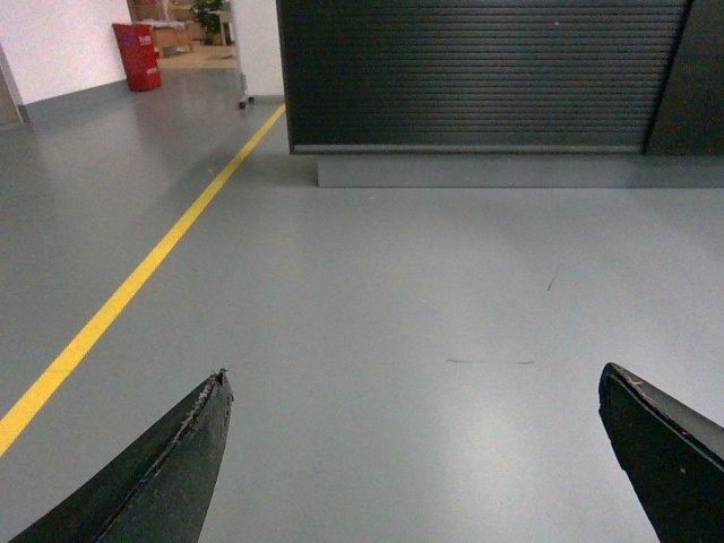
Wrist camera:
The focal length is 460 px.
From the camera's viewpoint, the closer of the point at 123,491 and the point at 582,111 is the point at 123,491.
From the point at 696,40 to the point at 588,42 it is 0.3 m.
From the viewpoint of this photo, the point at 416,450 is 0.8 m away.
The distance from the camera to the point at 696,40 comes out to 1.5 m.
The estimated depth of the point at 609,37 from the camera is 1.6 m.
